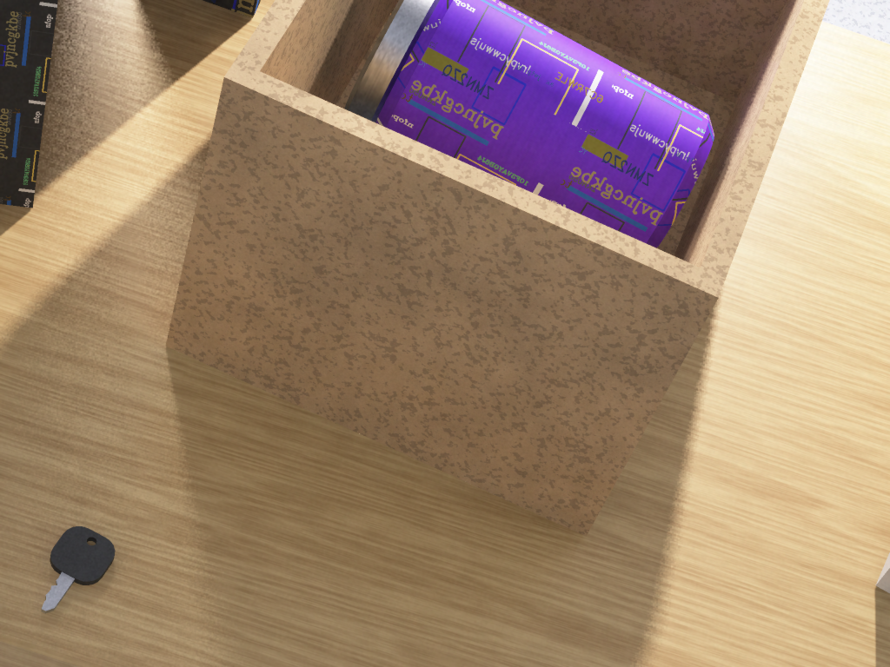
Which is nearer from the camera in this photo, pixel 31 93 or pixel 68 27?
pixel 31 93

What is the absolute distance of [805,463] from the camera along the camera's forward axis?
3.071 feet

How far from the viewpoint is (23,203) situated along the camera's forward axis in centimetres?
91.6

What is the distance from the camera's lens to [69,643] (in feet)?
2.610

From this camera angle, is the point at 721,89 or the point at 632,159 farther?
the point at 721,89

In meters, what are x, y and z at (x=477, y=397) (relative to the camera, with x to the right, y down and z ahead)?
(0.013, 0.026, 0.842)

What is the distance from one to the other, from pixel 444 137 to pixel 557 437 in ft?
0.446

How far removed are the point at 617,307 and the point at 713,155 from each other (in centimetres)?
28.5

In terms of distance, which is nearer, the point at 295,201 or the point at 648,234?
the point at 295,201

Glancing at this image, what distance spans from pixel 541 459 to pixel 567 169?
122 mm

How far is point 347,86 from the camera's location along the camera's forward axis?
1.006 m

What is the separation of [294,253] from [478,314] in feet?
0.257

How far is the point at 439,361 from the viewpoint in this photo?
0.834 meters

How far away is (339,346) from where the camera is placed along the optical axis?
33.45 inches

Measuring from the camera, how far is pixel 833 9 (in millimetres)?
2316

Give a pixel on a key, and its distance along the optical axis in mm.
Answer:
(77,562), 814 mm

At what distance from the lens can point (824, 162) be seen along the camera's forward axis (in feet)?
3.472

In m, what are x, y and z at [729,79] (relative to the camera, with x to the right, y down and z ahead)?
(0.147, -0.131, 1.055)
